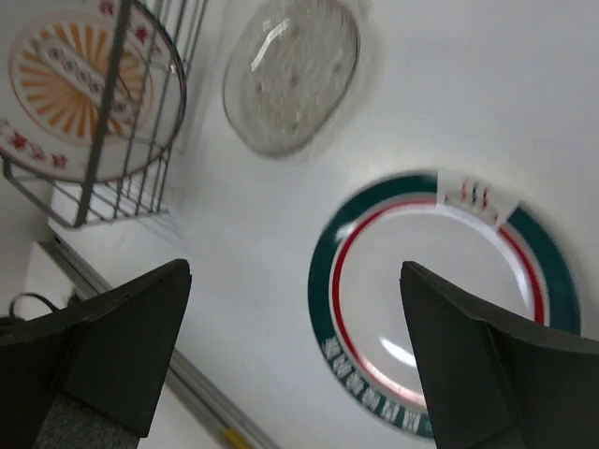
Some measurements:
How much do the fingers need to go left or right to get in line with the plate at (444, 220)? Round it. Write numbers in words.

right: ten centimetres

